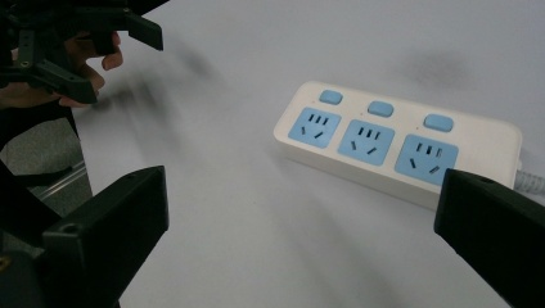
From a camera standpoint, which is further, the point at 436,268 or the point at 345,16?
the point at 345,16

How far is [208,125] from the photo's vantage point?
297mm

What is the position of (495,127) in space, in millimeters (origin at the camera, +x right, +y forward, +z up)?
(149, 184, 18)

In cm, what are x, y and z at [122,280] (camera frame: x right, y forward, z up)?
(-3.7, 6.8, -3.1)

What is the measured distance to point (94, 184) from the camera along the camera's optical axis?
0.293 meters

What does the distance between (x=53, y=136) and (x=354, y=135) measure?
183.1cm

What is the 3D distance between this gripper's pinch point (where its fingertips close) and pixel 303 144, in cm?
10.7

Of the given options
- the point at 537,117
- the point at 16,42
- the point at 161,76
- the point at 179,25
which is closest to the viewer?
the point at 537,117

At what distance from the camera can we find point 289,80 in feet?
0.986

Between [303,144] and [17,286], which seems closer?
[17,286]

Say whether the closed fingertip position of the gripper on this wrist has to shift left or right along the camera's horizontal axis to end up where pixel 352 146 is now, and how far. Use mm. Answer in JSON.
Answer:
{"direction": "right", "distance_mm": 50}

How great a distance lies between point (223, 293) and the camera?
0.203m

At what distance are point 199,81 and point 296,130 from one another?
17.2 cm

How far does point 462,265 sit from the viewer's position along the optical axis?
0.173m

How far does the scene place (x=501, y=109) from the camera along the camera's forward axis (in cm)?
21.9

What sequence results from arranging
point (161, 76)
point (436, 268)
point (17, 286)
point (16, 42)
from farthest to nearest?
point (161, 76), point (16, 42), point (436, 268), point (17, 286)

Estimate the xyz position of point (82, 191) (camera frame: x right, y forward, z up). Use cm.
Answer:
(-81.9, 120.3, -16.1)

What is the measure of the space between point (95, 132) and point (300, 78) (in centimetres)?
25.5

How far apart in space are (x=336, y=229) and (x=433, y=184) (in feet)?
0.238

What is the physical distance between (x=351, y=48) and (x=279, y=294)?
252 millimetres

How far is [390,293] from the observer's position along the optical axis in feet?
0.577

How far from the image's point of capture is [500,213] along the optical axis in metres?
0.070

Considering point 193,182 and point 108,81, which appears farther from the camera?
point 108,81

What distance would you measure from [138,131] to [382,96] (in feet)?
0.860

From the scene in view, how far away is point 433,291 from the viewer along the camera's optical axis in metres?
0.170

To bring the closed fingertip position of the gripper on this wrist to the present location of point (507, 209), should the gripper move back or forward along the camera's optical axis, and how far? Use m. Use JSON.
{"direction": "back", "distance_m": 0.044}

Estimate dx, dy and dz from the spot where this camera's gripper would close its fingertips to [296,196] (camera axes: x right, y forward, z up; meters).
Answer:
(0.011, 0.115, -0.026)
